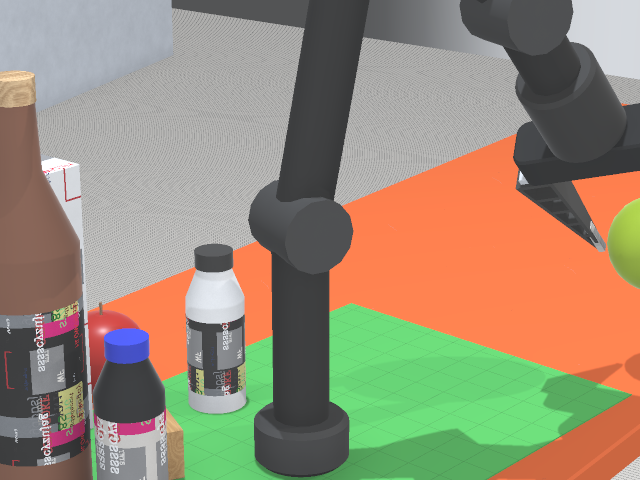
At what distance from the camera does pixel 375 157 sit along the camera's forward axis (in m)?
4.894

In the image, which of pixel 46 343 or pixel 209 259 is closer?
pixel 46 343

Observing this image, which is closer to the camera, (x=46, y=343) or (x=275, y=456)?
(x=46, y=343)

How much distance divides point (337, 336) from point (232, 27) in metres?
5.477

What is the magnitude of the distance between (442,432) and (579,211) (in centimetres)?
20.7

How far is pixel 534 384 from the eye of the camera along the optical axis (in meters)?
1.297

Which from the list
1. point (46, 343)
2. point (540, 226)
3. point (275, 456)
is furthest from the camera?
point (540, 226)

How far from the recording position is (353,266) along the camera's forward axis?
61.63 inches

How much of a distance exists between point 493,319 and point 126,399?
47.7 centimetres

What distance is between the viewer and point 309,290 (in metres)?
1.111

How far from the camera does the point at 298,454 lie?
113.6cm

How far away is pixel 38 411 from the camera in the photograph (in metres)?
1.064

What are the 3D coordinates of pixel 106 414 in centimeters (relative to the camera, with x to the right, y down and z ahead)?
(-14.2, 11.6, 105.7)

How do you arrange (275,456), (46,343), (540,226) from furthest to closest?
(540,226) → (275,456) → (46,343)

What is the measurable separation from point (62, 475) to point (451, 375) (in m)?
0.368

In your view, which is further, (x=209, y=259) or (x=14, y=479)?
(x=209, y=259)

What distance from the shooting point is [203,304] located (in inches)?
47.98

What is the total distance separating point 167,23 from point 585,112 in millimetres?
5182

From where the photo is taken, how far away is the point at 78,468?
3.597 feet

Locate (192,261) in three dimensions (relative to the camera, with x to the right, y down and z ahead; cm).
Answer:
(-32.1, 5.4, 401.2)

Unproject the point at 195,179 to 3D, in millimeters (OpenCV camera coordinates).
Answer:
(-366, -178, 4680)

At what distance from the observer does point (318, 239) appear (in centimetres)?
109.2

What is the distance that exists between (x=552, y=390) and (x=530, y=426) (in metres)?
0.071
